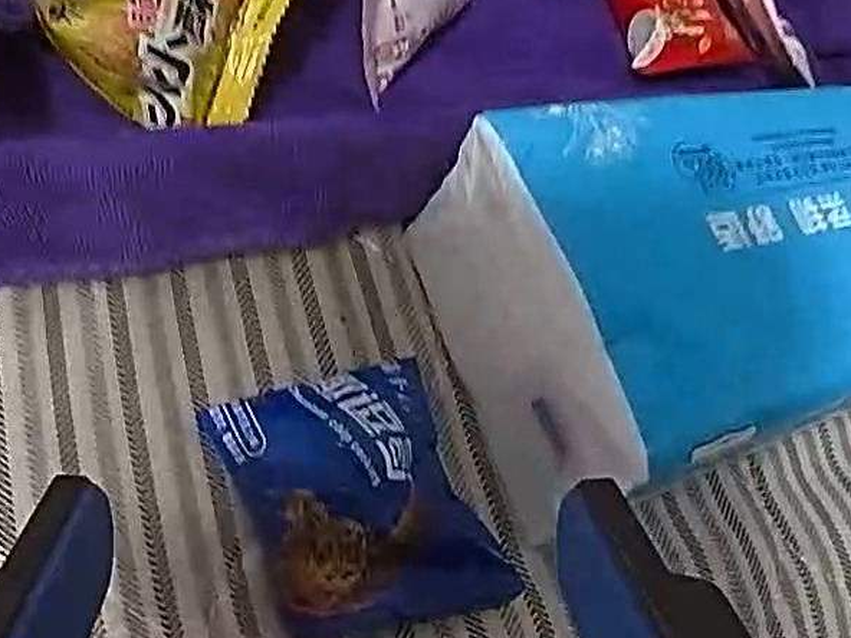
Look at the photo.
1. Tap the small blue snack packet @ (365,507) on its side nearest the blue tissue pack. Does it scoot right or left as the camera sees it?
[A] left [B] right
[A]
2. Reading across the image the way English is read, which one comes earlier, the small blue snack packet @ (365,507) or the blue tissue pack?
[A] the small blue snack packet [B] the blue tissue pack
[A]
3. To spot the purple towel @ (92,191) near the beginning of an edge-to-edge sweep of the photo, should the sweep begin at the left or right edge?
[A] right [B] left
[B]
